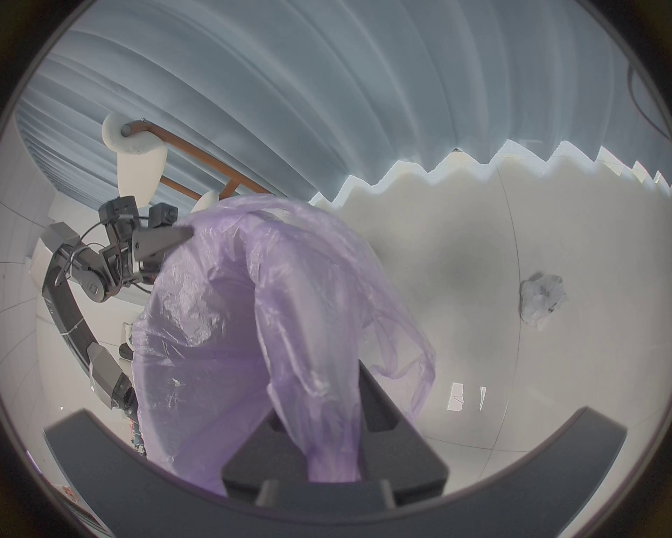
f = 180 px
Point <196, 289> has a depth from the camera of 0.123 m.
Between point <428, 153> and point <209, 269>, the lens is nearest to point <209, 269>.
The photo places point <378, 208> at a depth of 0.591 m.
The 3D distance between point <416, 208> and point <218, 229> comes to 0.536 m.
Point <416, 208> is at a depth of 0.504 m.
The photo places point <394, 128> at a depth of 0.427 m.
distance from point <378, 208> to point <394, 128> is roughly 0.260 m
